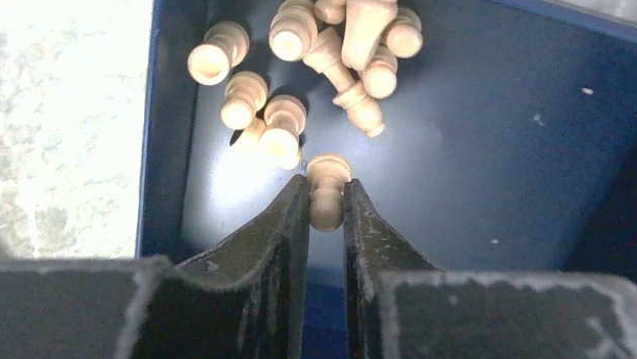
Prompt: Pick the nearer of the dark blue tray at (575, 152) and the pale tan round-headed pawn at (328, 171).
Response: The pale tan round-headed pawn.

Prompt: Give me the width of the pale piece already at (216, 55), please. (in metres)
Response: 0.012 metres.

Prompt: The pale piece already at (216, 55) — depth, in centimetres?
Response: 13.9 centimetres.

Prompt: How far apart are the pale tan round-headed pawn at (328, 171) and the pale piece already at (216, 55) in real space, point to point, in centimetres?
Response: 5.1 centimetres.

